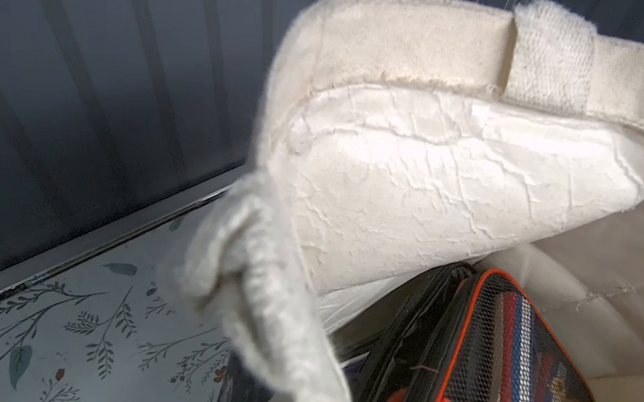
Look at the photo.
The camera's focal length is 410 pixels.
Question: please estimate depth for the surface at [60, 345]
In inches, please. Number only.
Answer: 14.3

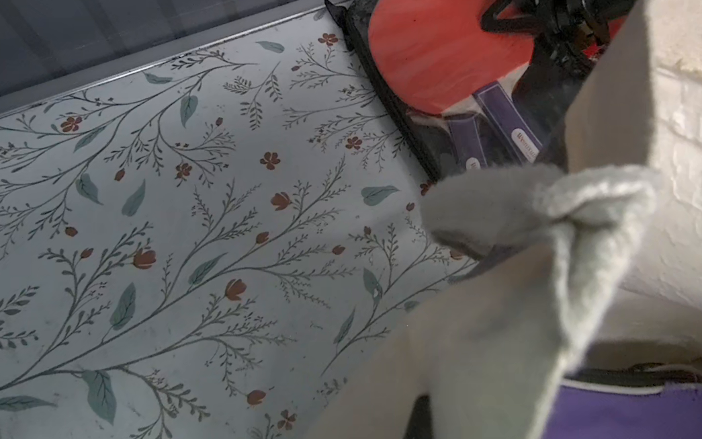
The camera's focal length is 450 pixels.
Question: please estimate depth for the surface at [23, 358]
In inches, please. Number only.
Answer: 14.5

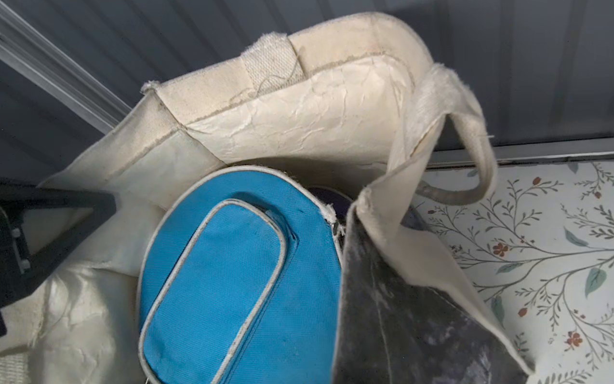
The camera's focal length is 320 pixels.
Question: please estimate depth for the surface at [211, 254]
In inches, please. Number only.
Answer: 10.0

